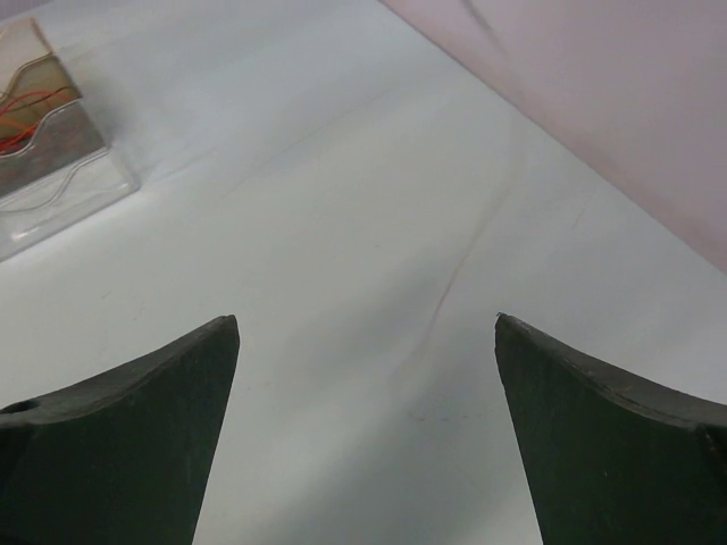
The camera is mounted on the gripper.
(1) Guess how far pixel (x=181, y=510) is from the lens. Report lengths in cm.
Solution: Roughly 10.5 centimeters.
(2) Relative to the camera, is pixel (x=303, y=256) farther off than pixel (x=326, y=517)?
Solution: yes
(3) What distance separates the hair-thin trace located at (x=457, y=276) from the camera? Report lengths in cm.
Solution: I'd estimate 41.2 centimeters.
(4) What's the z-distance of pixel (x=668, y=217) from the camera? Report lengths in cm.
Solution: About 42.6 centimeters from the camera.
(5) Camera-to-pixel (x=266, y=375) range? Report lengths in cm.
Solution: Around 37.2 centimeters.
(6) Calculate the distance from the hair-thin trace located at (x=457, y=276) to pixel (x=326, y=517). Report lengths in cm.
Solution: Estimated: 22.7 centimeters.
